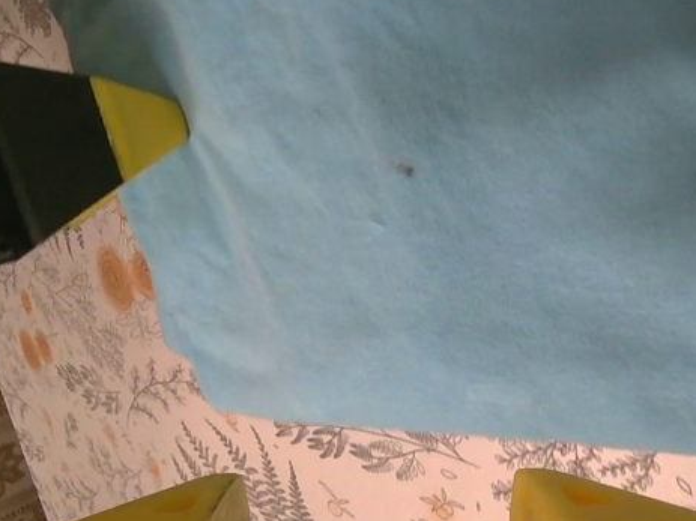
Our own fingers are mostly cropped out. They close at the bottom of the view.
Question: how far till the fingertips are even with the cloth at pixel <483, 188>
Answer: 81mm or so.

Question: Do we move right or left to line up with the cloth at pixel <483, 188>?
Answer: Confirmed: right.

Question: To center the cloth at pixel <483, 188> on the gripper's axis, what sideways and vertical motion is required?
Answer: It's 29mm right and 27mm up in the gripper's frame.

